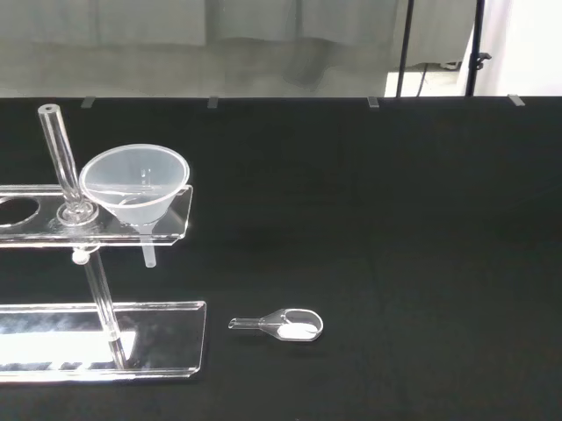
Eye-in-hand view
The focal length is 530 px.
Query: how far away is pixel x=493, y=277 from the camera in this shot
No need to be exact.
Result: It's roughly 69 cm from the lens.
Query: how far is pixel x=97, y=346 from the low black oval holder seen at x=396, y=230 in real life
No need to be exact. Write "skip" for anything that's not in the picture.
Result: skip
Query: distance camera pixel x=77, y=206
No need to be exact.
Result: The camera is 48 cm from pixel x=77, y=206.
